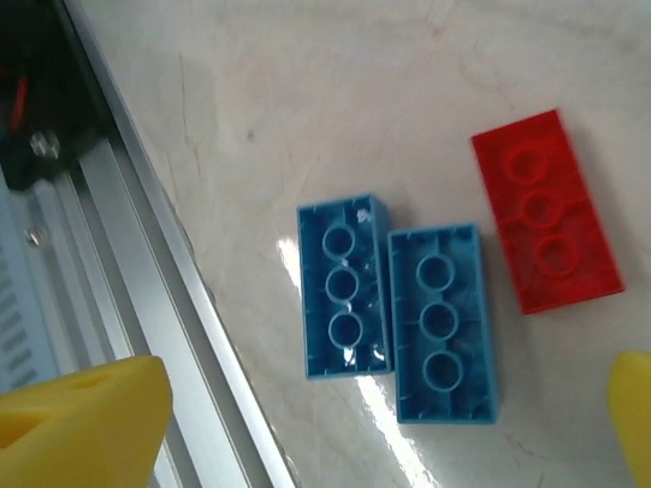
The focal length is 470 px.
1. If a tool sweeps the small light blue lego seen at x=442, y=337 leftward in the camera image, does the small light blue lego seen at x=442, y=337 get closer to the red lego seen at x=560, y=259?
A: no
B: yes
A
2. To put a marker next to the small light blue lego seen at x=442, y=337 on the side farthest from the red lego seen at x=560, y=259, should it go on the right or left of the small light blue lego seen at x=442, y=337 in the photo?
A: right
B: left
B
